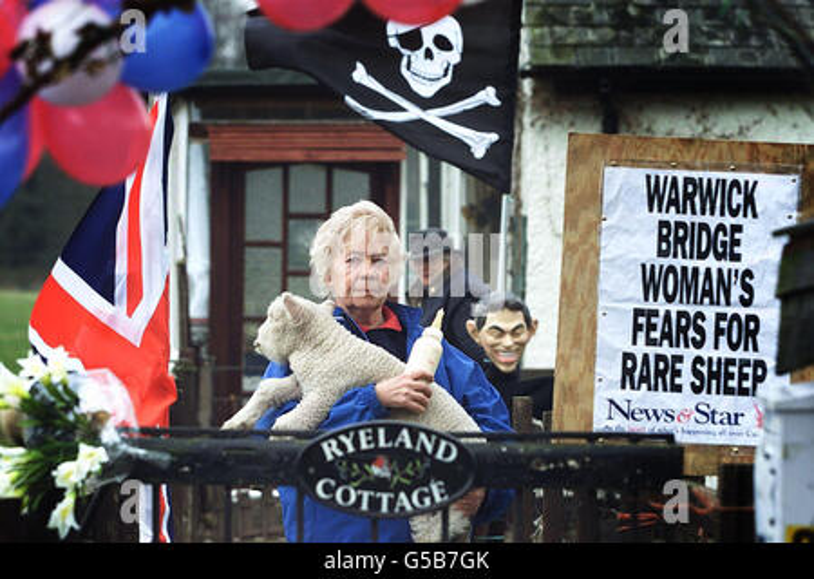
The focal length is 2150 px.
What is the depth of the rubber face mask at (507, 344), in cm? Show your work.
Endpoints: (470, 322), (526, 349)
Actual size ≈ 27.6 cm
Size in pixels = √((526 − 470)² + (349 − 322)²) = 62 px
Distance from the camera = focal length × actual size / size in pixels = 2150 × 27.6 / 62 = 957.1 cm
